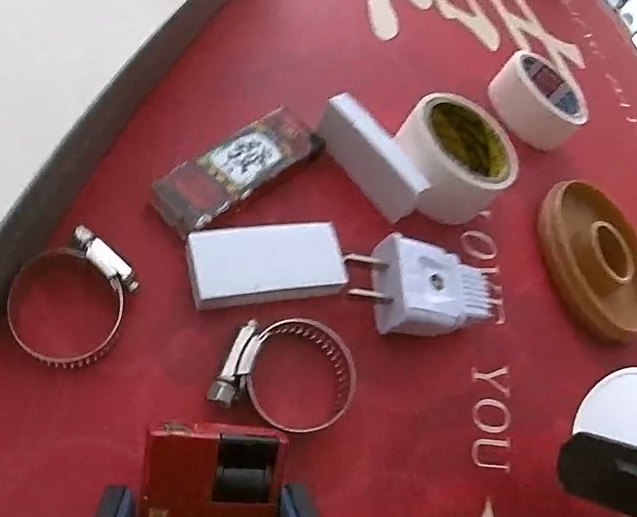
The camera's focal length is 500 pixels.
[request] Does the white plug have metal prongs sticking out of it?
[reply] Yes, it has two metal prongs.
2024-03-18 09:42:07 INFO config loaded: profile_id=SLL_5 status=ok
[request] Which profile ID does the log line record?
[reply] The log line records the profile ID SLL_5.
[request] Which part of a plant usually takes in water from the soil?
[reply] The roots usually take in water from the soil.
[request] Please report the distance between the lens and the white plug at (422, 295). [inches]
[reply] 6.6
[request] What distance separates the patterned box at (238, 164) from the camera (inches)?
[reply] 6.9
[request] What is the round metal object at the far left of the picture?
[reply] It is a metal hose clamp with a screw fitting.
[request] The tan disc at (598, 258) is further than the red table mat at (422, 438) by how much (inches)?
[reply] 2.3
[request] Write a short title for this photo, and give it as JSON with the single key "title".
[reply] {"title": "Hose Clamps, Tape and Small Items on a Red Surface"}
